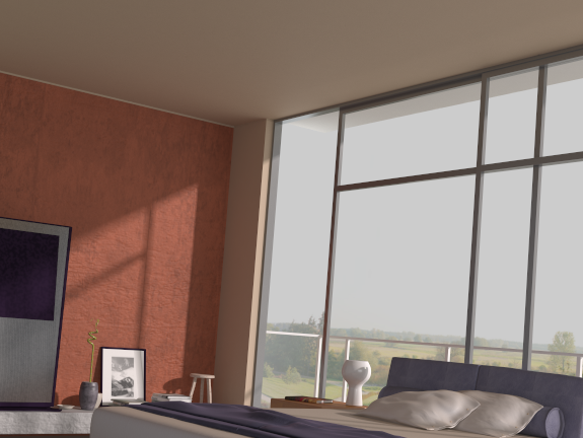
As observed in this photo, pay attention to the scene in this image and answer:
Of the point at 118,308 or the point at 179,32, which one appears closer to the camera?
the point at 179,32

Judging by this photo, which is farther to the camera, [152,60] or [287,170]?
[287,170]

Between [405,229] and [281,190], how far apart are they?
147 inches

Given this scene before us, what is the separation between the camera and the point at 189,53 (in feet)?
23.0

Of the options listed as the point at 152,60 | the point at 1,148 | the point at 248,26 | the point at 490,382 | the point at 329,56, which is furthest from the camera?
the point at 1,148

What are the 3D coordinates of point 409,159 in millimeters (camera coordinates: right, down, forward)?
(3381, -1694, 25945)

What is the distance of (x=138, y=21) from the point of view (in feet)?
20.9

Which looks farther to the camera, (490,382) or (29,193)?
(29,193)

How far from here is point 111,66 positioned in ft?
24.7

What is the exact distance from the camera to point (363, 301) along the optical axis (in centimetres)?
2547

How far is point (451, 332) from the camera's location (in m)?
25.2

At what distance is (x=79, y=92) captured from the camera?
8355 mm

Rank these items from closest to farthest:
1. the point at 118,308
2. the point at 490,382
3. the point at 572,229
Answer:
the point at 490,382 < the point at 118,308 < the point at 572,229

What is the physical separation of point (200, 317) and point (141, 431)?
4335mm

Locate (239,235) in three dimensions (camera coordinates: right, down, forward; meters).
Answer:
(-0.52, 0.17, 9.00)

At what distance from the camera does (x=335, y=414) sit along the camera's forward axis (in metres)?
5.80

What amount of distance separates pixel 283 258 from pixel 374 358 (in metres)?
3.86

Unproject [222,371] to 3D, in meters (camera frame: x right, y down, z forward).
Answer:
(-0.69, 1.52, 8.91)

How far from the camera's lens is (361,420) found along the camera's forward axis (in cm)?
550

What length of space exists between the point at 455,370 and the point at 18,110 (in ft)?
14.7

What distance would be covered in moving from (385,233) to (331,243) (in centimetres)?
1779

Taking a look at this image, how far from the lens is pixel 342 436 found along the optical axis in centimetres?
419

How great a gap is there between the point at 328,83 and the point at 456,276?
1864cm
